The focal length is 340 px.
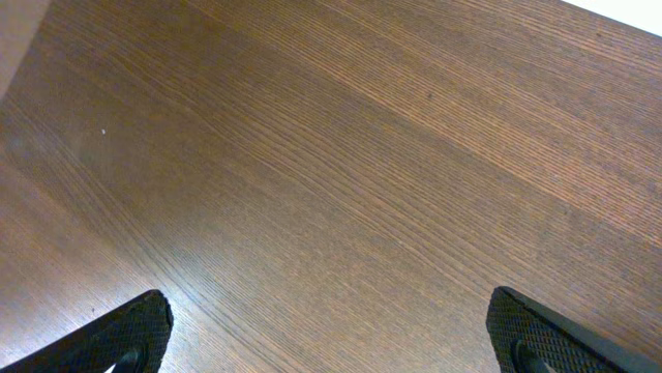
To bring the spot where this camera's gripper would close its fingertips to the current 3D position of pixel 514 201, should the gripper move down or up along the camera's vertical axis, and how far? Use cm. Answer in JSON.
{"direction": "up", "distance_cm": 2.2}

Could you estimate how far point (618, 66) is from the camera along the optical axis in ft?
0.903

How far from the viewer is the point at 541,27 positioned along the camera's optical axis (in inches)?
11.48

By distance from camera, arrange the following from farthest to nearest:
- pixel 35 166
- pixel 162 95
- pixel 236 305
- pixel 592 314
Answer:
pixel 35 166, pixel 162 95, pixel 236 305, pixel 592 314

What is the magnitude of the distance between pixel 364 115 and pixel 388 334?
0.203 metres

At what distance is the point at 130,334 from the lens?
78 millimetres

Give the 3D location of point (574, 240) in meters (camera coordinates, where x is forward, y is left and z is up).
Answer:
(0.273, -0.199, -0.044)

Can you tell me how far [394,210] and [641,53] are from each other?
239mm

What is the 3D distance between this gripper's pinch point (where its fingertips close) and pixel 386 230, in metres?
0.220

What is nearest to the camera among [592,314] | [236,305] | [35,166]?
[592,314]

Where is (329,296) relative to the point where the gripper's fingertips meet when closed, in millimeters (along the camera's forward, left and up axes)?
(221, 2, -69)

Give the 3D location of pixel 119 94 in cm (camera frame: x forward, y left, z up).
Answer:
(39.6, 25.3, 11.0)

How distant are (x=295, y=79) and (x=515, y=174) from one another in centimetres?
22.6

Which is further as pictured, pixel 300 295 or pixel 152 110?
pixel 152 110

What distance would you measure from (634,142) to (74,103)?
23.01 inches

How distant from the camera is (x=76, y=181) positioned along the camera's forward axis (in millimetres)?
399

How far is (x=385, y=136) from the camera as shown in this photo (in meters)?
0.317

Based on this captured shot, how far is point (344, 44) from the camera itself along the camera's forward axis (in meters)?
0.334

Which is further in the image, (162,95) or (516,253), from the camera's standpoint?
(162,95)

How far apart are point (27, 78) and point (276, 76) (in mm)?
351

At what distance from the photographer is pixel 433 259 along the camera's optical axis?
29.7cm

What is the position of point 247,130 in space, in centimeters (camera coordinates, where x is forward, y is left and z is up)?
(35.1, 8.8, 6.0)

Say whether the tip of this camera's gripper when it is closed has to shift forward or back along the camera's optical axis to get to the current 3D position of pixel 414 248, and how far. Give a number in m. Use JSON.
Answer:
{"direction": "forward", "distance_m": 0.207}

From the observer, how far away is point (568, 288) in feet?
0.888

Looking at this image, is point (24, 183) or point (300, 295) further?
point (24, 183)

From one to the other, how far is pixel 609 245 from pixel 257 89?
1.140 feet

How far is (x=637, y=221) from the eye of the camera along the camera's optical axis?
10.38 inches
